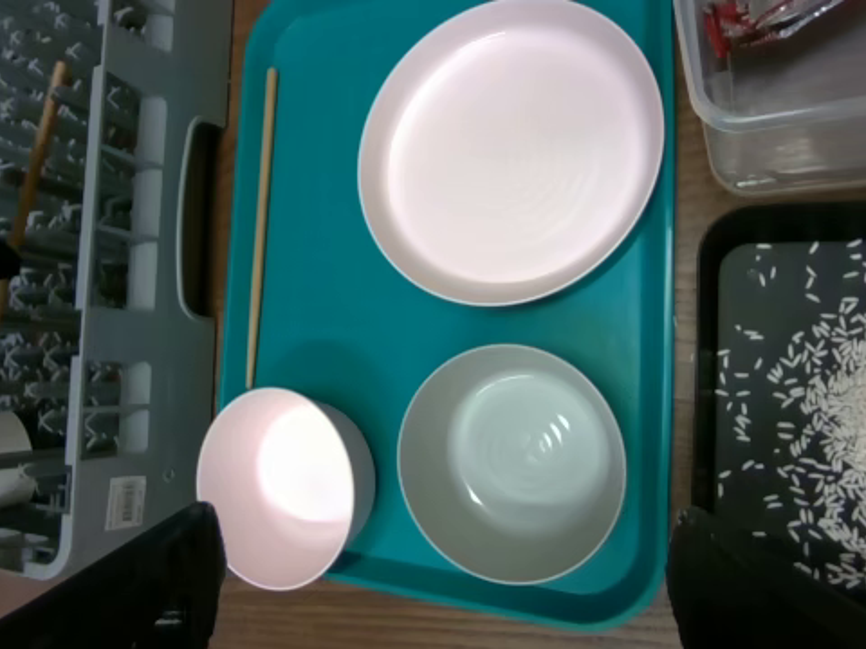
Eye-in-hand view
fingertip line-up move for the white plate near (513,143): Right 42 mm, up 22 mm.
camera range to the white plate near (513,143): 359 mm.
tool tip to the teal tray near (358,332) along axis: 285 mm.
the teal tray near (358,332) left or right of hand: Left.
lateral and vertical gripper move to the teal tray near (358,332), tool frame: Left 58 mm, down 100 mm.
